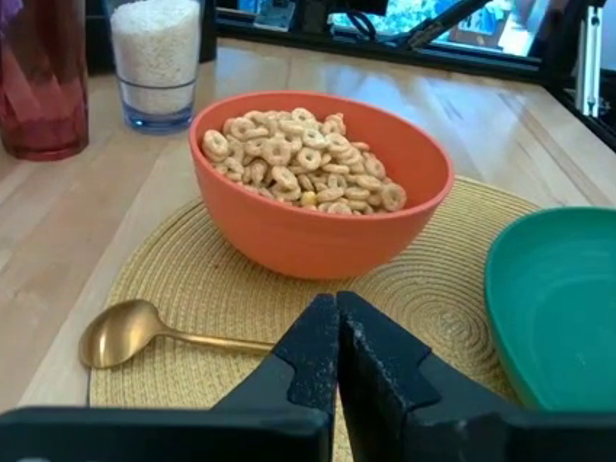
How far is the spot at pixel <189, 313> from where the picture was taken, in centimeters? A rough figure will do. Depth: 25 cm.
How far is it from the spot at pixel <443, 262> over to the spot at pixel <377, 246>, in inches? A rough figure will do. Approximately 4 in.
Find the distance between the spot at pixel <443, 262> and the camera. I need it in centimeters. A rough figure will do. It's about 33 cm away.
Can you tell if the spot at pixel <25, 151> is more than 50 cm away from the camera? no
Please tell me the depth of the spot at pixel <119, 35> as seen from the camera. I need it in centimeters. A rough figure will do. I'd estimate 36 cm.
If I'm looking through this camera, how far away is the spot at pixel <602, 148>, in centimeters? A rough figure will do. That's 54 cm.
